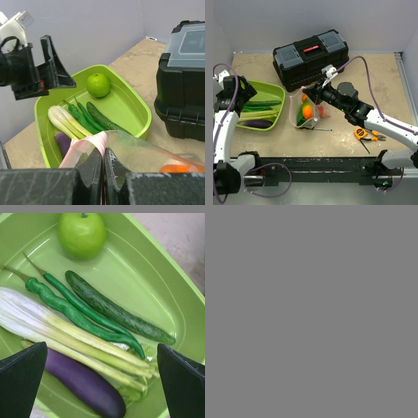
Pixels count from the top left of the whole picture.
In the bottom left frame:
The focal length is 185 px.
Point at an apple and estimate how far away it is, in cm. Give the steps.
Location: (82, 229)
Endpoints: (57, 236), (105, 236)
Span in the image = 105 - 57 = 48 px
Real span: about 7.6 cm
Depth = focal length * real span / span in the image = 185 * 7.6 / 48 = 29.3 cm
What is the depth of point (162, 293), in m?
0.344
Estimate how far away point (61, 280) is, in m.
0.329
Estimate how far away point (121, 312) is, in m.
0.317
